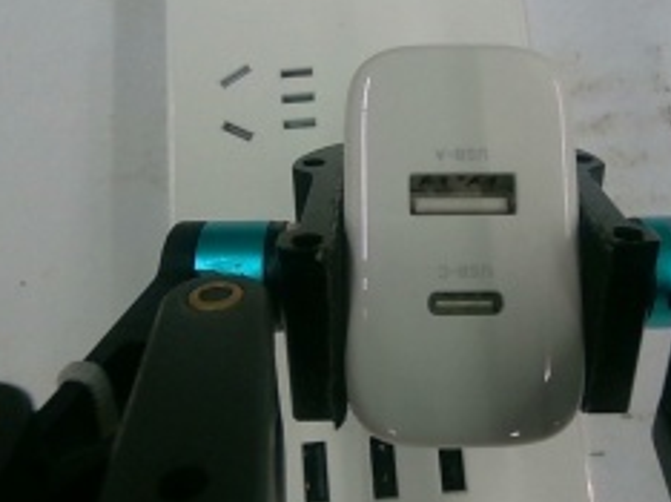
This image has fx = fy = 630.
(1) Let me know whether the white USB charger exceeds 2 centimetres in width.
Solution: yes
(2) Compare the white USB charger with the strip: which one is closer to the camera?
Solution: the white USB charger
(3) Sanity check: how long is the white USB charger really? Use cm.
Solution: 6.0 centimetres
